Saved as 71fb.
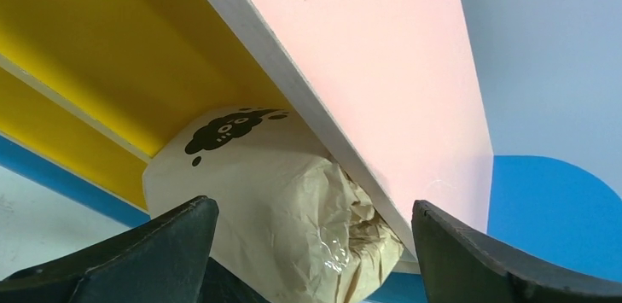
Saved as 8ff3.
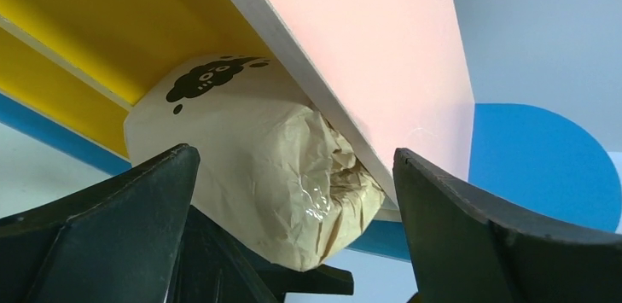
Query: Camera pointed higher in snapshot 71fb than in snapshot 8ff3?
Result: yes
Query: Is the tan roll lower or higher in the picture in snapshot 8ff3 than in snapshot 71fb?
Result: higher
